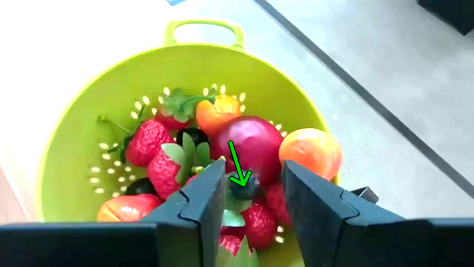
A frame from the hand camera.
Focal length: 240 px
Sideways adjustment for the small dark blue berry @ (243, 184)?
Roughly 6 millimeters to the left.
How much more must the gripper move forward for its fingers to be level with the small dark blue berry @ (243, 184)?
Around 7 millimeters forward.
